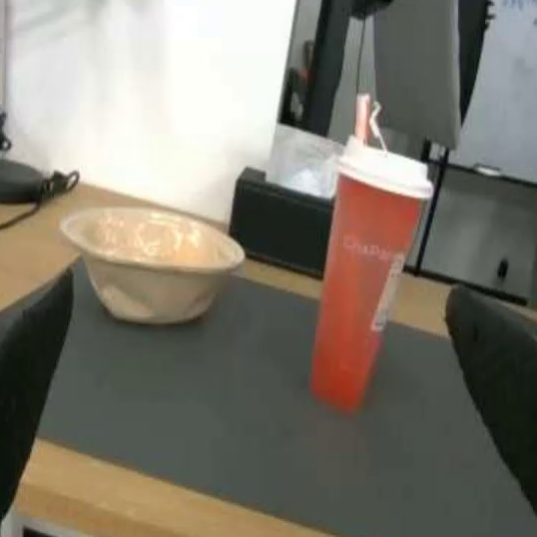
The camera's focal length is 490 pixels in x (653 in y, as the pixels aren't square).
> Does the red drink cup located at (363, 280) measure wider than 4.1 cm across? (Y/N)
Y
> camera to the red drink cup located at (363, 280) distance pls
Somewhere near 441 mm.
